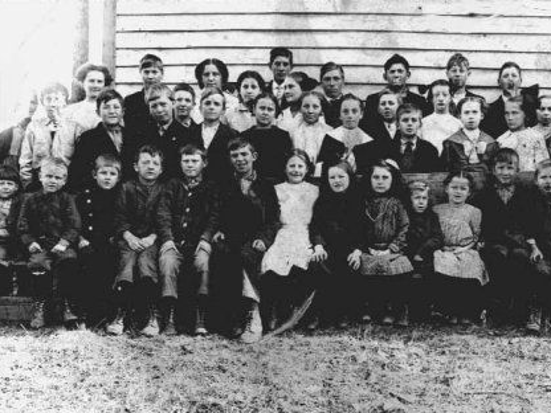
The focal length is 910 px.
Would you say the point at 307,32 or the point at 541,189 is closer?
the point at 541,189

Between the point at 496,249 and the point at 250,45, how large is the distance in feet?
7.17

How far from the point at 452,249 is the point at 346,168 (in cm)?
73

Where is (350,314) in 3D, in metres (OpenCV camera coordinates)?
(0.40, 0.58, 4.90)

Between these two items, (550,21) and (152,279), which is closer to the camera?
(152,279)

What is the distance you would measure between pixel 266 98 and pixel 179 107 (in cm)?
50

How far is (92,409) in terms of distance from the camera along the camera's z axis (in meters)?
4.55

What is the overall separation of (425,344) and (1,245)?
229 cm

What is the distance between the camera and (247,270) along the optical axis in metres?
4.88

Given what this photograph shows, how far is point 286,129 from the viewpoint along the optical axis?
17.5 ft

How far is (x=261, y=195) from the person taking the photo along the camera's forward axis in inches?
196

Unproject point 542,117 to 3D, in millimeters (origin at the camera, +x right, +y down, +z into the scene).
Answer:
(1570, -527, 5304)

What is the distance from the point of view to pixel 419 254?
4.93 metres

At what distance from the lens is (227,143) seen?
16.7 feet

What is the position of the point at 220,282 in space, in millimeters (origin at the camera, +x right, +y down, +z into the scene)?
(-290, 403, 4859)

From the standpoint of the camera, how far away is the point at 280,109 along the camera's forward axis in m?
5.49

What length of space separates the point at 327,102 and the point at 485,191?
3.64ft

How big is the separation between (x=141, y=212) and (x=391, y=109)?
5.14 feet

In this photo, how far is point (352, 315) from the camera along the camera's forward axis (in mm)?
4902

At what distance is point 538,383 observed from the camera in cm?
461
